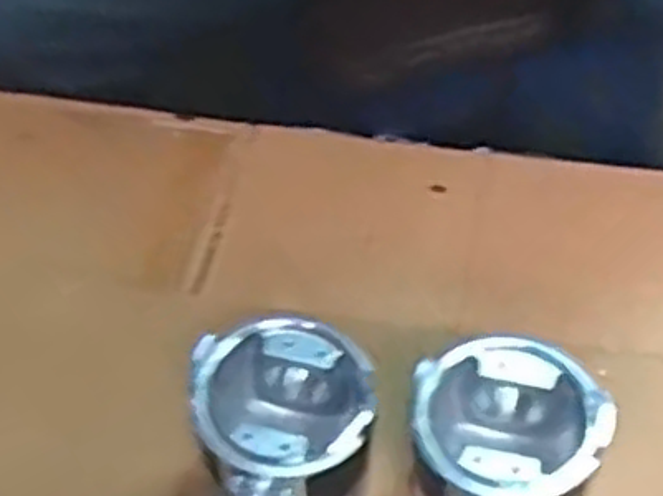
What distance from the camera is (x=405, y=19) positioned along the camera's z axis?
2.933 feet

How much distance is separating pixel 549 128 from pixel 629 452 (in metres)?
0.406

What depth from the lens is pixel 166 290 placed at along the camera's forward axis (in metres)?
0.694

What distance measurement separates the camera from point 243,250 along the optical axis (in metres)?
0.732

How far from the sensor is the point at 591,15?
2.716 ft

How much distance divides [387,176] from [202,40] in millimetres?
236

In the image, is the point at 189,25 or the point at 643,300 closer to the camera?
the point at 643,300

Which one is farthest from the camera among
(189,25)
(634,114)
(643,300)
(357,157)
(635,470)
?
(634,114)

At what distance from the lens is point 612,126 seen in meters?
0.987

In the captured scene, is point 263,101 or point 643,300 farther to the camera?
point 263,101

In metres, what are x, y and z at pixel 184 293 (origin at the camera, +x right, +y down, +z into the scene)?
(-0.100, 0.031, 0.691)

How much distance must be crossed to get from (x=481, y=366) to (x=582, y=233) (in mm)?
206

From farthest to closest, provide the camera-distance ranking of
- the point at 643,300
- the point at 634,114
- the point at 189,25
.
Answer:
the point at 634,114 → the point at 189,25 → the point at 643,300

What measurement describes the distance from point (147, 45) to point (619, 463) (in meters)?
0.521

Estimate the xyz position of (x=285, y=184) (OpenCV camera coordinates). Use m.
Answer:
(-0.035, -0.048, 0.763)

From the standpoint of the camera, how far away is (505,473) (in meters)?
0.515

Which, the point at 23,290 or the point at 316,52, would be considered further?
the point at 316,52

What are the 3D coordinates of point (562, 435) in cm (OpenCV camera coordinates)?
(12.9, 10.5, 56.6)

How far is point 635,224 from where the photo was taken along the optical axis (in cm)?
72.3

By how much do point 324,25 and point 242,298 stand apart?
294mm

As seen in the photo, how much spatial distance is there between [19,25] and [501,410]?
1.775ft

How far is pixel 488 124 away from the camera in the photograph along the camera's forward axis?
0.904 meters

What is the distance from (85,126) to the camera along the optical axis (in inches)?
32.13
